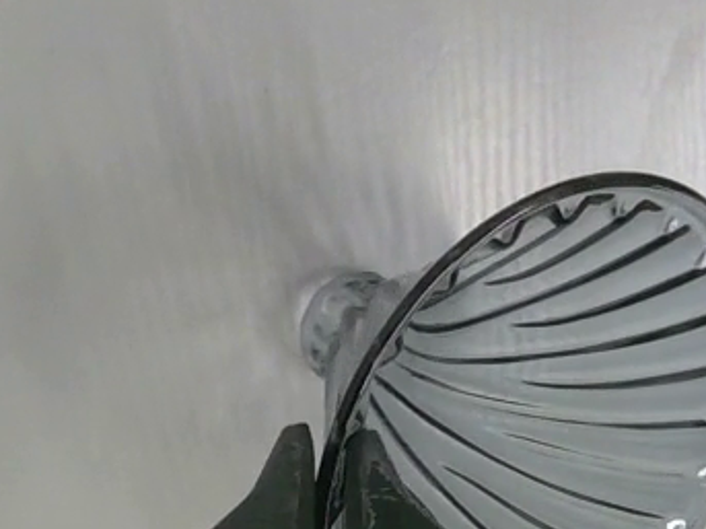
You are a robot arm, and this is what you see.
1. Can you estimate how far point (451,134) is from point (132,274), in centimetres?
9.1 cm
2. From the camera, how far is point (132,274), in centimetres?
20.2 cm
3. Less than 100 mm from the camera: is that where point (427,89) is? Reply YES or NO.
NO
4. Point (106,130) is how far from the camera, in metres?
0.195 m
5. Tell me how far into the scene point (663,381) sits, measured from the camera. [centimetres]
19.5 cm
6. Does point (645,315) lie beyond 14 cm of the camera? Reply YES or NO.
YES
